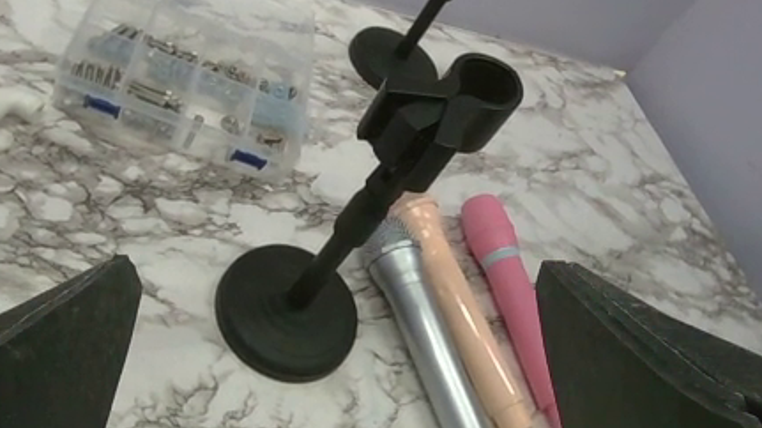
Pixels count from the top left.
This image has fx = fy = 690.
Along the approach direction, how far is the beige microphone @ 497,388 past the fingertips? ~14.7 cm
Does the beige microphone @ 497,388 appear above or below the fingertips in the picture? below
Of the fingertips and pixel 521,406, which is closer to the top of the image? the fingertips
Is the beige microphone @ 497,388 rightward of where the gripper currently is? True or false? true
